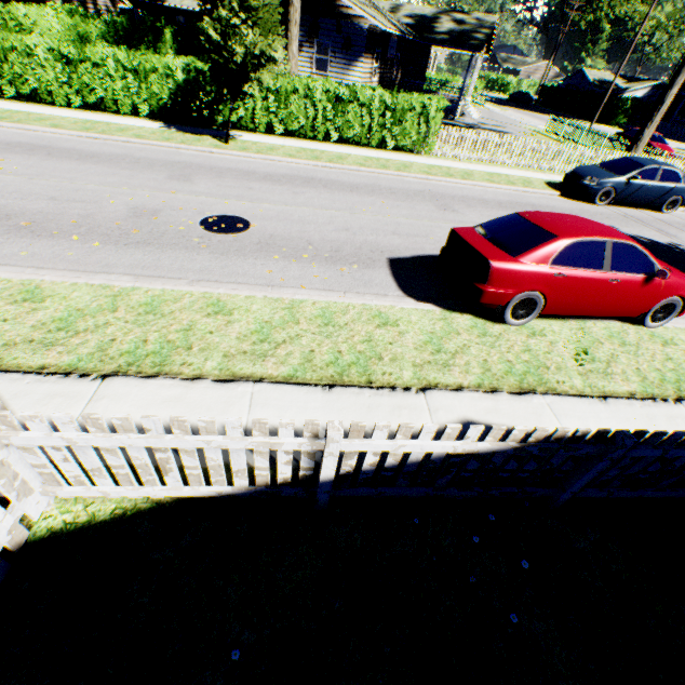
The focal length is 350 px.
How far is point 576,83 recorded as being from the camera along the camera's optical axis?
60.6 m

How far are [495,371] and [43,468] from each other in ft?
17.4

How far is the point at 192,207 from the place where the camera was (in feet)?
27.8

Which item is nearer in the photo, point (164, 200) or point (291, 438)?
point (291, 438)

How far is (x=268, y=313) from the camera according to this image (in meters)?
5.52

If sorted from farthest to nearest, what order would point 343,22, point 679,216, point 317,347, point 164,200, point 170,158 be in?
point 343,22, point 679,216, point 170,158, point 164,200, point 317,347

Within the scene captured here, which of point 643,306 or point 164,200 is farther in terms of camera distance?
point 164,200

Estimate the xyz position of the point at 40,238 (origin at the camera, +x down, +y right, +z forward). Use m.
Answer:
(-1.98, -5.72, 6.55)

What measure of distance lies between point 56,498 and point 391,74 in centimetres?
3102

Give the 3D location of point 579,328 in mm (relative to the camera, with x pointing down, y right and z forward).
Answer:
(-249, 4381, 6386)

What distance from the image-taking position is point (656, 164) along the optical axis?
1314 centimetres

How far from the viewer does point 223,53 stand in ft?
35.4

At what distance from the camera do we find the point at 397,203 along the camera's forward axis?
35.1 feet

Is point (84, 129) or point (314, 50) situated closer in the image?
point (84, 129)

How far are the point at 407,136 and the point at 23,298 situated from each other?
1567 cm

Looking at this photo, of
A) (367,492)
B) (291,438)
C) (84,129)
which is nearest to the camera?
(291,438)

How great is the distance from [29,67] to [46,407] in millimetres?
17309

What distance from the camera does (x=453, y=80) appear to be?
41.4 m

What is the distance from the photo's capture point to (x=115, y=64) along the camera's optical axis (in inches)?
529

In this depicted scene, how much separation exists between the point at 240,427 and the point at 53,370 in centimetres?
312

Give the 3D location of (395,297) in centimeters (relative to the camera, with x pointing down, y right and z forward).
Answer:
(-86, 102, 661)

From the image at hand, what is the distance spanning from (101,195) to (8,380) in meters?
6.28

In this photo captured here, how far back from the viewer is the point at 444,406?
453 centimetres
